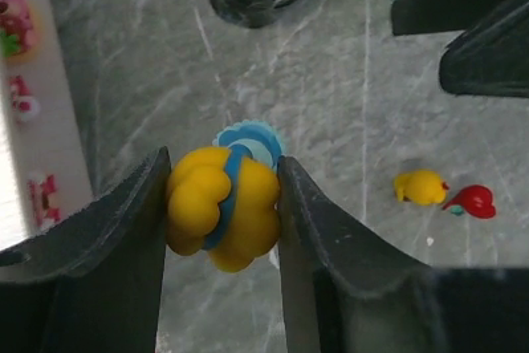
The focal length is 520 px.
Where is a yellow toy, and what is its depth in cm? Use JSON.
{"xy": [422, 186], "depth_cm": 53.1}
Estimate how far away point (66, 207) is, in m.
0.441
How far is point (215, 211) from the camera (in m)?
0.122
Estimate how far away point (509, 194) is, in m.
0.604
